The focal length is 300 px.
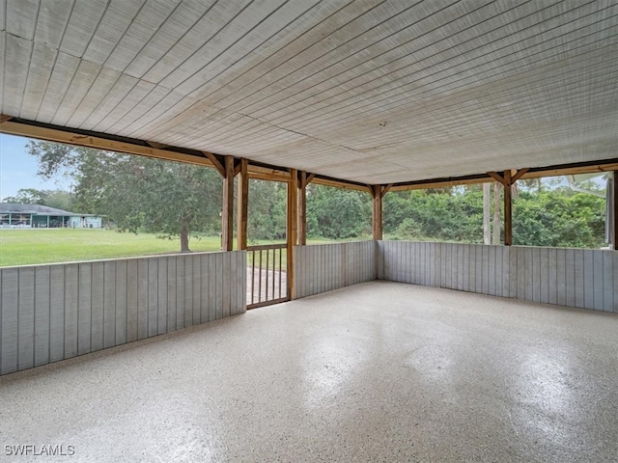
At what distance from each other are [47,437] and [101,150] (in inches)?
114

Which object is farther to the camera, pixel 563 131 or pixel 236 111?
pixel 563 131

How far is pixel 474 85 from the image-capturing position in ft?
7.20

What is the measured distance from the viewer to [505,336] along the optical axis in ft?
12.1

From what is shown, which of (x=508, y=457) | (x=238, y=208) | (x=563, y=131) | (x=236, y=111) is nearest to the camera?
(x=508, y=457)

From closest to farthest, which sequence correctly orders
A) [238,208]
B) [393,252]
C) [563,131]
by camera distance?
[563,131]
[238,208]
[393,252]

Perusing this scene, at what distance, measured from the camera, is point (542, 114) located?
8.97ft

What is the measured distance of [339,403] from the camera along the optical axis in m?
2.26

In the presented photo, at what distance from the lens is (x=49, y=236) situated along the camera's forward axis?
3.13 metres

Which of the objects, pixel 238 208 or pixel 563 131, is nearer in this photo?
pixel 563 131

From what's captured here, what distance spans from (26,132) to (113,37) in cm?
219

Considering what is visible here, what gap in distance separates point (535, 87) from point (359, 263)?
5.18 m

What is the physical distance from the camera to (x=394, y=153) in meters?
4.28

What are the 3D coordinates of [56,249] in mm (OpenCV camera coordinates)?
(-2686, 190, 3166)

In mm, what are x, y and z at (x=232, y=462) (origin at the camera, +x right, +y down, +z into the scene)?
(-433, 1305, 1680)

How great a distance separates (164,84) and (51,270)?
2.25 metres

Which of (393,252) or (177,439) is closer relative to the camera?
(177,439)

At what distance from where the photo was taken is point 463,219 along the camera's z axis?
1007 cm

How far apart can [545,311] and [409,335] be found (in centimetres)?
269

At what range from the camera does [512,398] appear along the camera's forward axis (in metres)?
2.33

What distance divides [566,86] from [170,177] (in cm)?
425

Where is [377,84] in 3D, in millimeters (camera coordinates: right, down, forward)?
(497, -1076, 2174)

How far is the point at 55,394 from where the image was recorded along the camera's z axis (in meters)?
2.35
